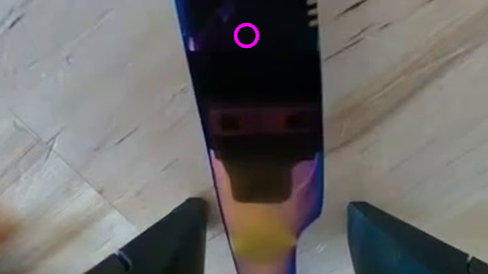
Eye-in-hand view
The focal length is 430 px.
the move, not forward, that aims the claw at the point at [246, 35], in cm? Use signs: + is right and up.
-0.8, 4.8
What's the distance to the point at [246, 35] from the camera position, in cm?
6.8
